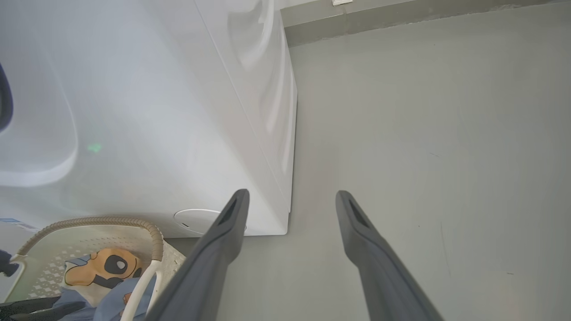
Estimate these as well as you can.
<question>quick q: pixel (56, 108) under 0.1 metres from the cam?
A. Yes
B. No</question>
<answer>B</answer>
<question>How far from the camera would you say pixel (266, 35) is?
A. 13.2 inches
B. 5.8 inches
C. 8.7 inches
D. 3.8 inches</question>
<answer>A</answer>
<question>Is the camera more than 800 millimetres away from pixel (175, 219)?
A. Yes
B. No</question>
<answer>B</answer>
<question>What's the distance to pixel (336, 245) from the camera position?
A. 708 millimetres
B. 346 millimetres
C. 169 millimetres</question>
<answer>B</answer>
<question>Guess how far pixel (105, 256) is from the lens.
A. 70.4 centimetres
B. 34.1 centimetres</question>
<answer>B</answer>
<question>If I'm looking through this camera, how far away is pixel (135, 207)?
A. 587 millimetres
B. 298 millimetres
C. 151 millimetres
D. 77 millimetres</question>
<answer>B</answer>
